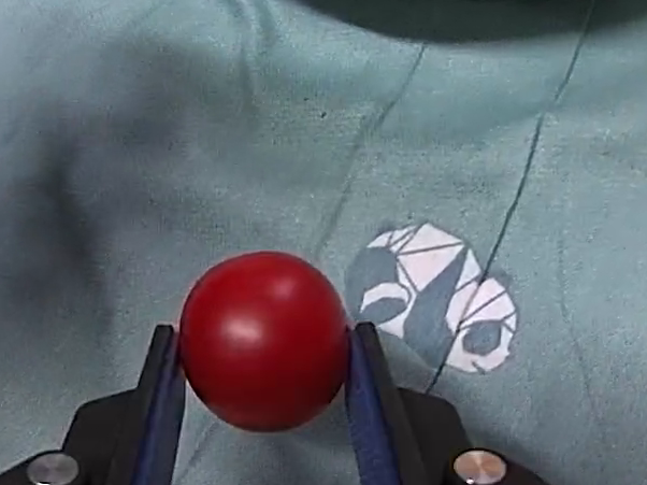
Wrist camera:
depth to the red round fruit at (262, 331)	11 cm
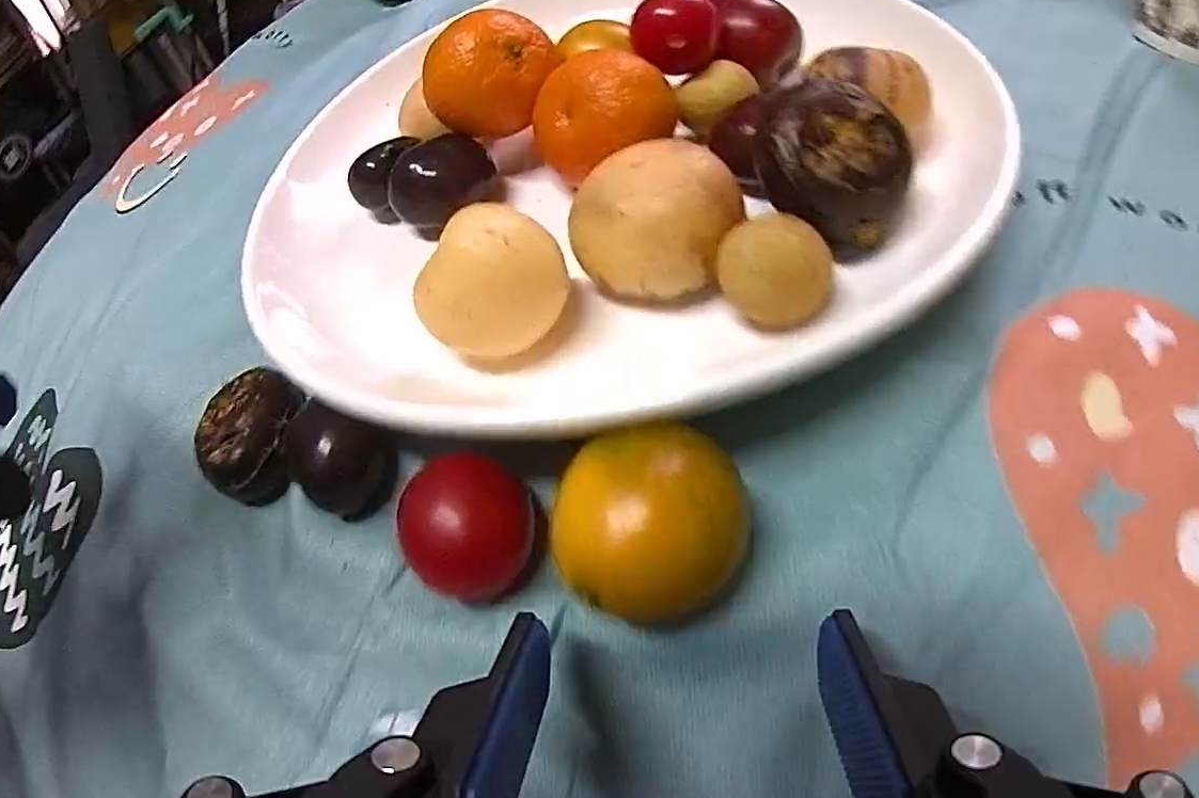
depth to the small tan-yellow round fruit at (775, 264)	14 cm
